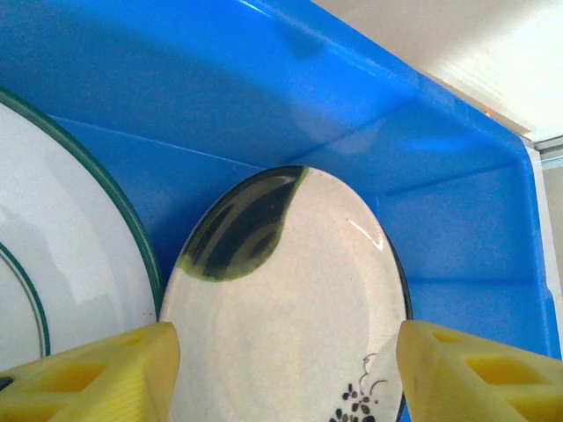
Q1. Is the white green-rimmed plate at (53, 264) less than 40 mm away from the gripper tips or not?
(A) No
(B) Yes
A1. A

